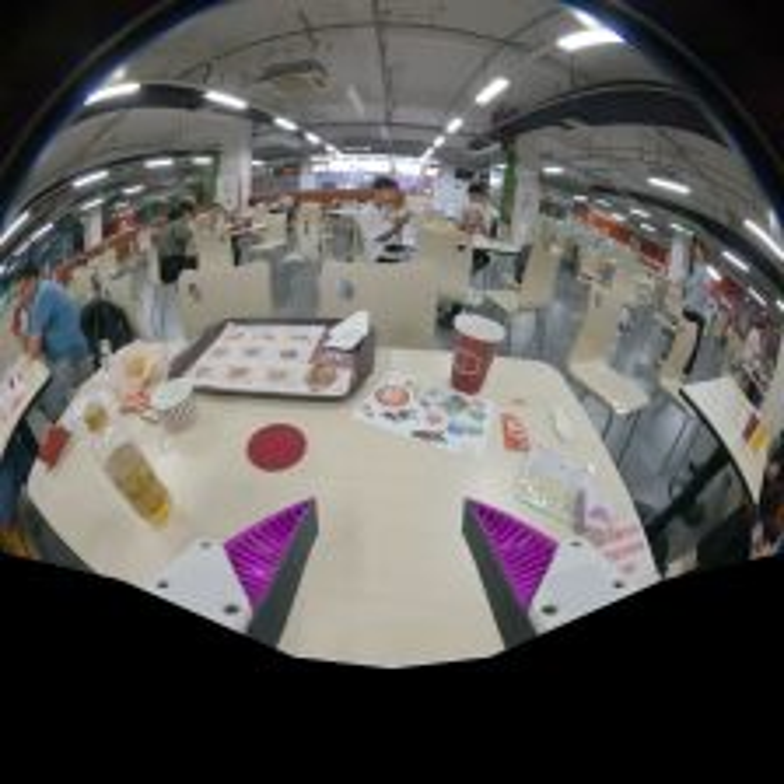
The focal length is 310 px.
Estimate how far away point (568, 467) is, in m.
0.408
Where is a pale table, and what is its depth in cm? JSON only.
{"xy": [369, 526], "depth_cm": 32.8}
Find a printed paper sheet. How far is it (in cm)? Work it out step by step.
Location: (428, 411)
Opposite edges: (368, 396), (488, 431)
Apparent size = √((488 − 368)² + (431 − 396)²) = 125 px
True size ≈ 21.0 cm
Depth = focal length × true size ÷ apparent size = 310 × 21.0 ÷ 125 = 52.1 cm
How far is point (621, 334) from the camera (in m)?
3.124
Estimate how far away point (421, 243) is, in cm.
167.1
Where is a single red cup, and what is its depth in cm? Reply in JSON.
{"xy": [477, 351], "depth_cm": 48.5}
